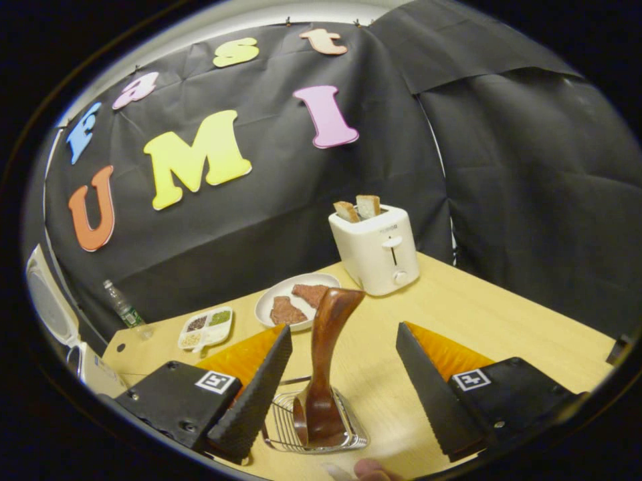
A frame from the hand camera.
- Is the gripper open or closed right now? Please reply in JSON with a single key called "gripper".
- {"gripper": "open"}
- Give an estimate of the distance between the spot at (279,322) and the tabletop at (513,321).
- 40.6 cm.
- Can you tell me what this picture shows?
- A fisheye view past a gripper's two jaws shows a light wooden table set with kitchen items and food, in front of a black cloth backdrop decorated with colorful letters.
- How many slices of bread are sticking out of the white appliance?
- There are two slices of bread sticking out of it.
